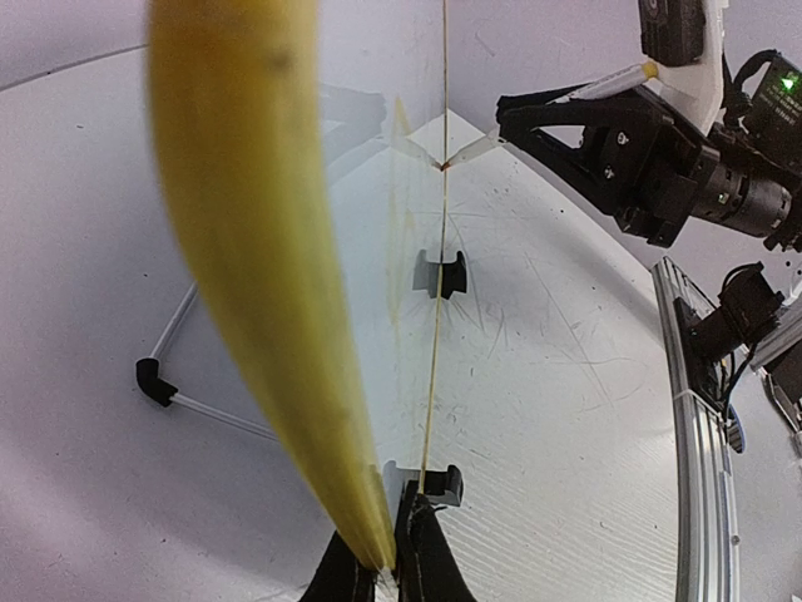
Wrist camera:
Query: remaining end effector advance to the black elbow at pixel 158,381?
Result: 0.082 m.
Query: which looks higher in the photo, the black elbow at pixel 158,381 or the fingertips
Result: The black elbow at pixel 158,381.
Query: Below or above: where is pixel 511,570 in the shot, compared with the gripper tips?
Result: Below.
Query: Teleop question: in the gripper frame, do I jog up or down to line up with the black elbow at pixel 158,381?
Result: Down.
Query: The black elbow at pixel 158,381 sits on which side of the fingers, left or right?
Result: Left.
